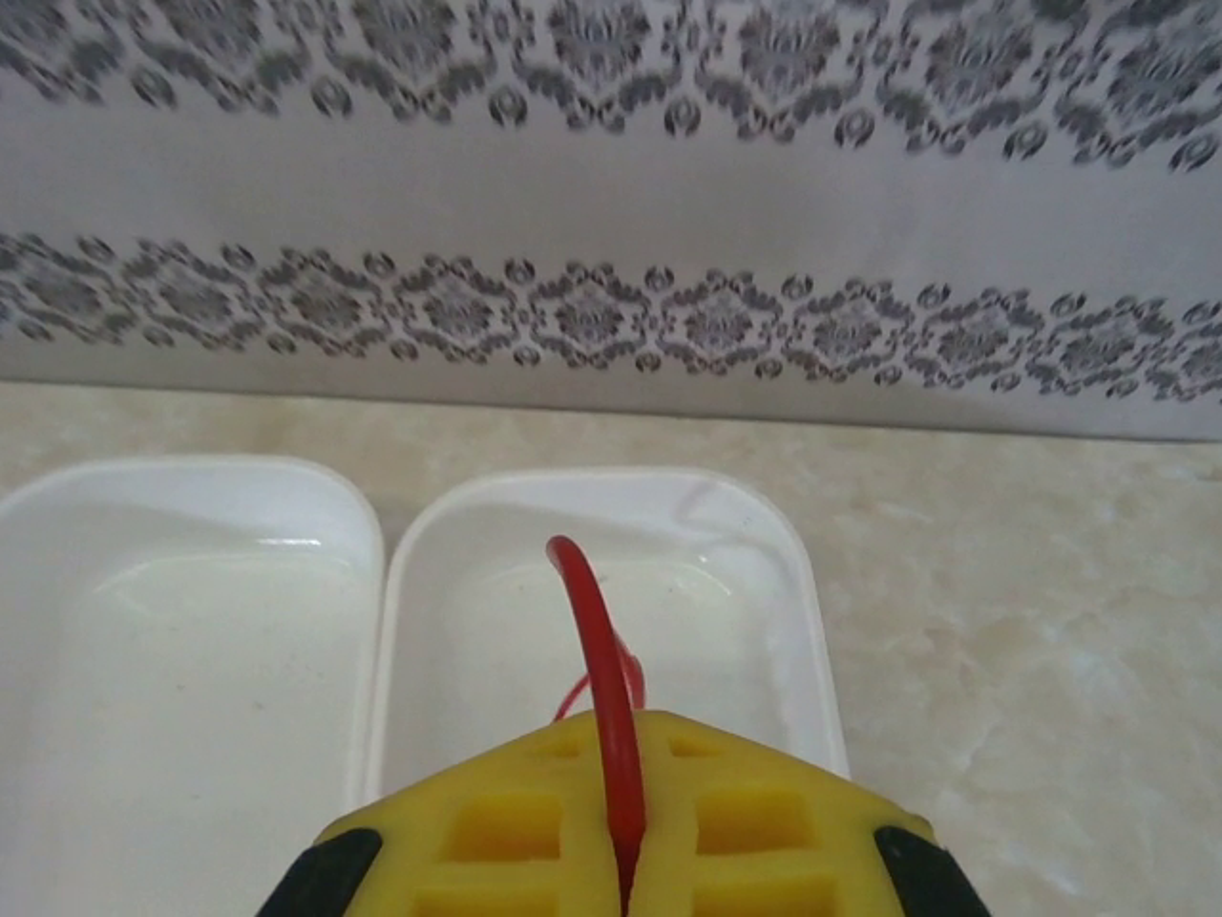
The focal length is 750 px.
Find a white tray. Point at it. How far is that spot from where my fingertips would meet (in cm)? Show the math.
Where the fingertips would meet: pixel (616, 750), depth: about 9.3 cm
White tray: pixel (701, 564), depth: about 35.2 cm
Forward = object depth - fingertip depth = 35.2 - 9.3 = 25.9 cm
Right of the fingertips: about 4.2 cm
Down from the fingertips: about 1.0 cm
Straight-line distance = sqrt(forward^2 + right^2 + down^2) = sqrt(25.9^2 + 4.2^2 + 1.0^2) = 26.3 cm
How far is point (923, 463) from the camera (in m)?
0.395
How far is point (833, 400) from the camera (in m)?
0.388
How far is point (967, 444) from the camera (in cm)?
40.2
